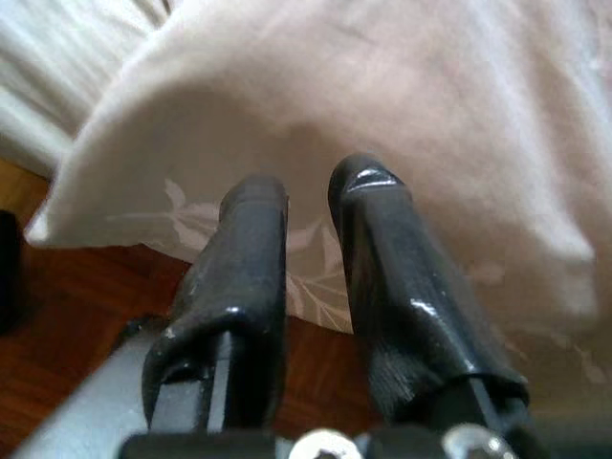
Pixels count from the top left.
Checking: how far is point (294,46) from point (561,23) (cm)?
10.4
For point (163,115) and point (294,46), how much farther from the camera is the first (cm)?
3.4
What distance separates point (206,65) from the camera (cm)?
15.3
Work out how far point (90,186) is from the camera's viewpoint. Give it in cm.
21.4
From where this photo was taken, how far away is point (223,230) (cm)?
7.0
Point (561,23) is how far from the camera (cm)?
14.6
